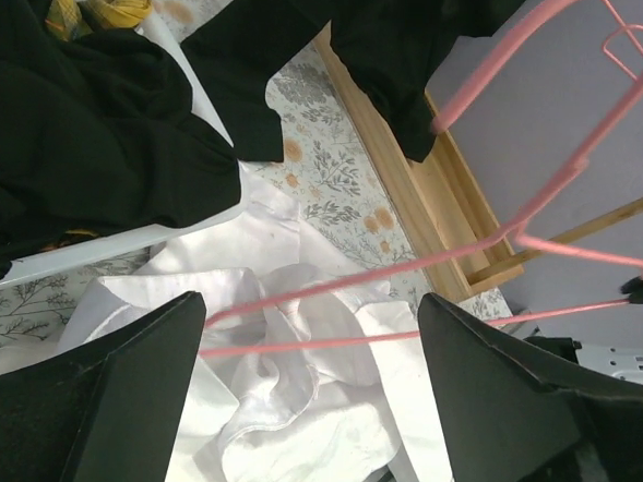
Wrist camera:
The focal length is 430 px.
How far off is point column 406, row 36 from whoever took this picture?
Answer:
756 mm.
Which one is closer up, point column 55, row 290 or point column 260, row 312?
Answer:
Point column 55, row 290, by the look of it.
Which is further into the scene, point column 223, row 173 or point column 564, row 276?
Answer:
I think point column 564, row 276.
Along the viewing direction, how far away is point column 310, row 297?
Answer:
Its depth is about 363 mm.
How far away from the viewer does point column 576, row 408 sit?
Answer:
Point column 576, row 408 sits about 60 mm away.
